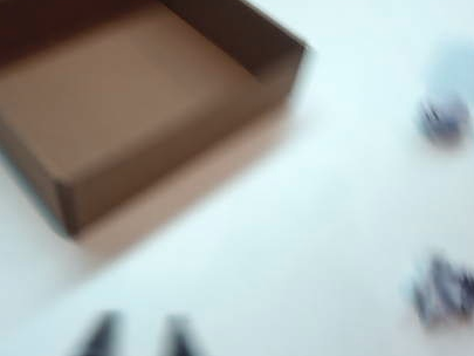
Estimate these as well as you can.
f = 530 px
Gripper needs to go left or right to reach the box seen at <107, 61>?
Left
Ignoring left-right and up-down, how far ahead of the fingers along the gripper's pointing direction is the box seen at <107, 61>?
0.349 meters
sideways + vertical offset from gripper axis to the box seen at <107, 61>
0.069 meters left, 0.092 meters down
